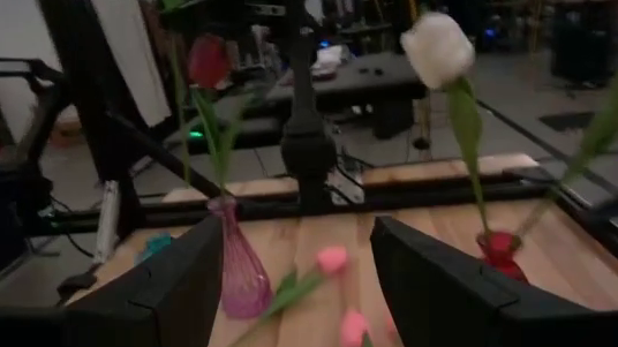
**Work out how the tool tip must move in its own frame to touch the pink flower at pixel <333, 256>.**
right: 79 millimetres, down: 232 millimetres, forward: 332 millimetres

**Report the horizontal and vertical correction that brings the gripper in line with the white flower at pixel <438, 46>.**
right: 93 millimetres, up: 45 millimetres

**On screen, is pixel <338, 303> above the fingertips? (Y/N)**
N

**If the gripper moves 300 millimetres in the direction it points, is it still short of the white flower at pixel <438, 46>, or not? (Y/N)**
N

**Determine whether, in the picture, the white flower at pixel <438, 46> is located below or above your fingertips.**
above

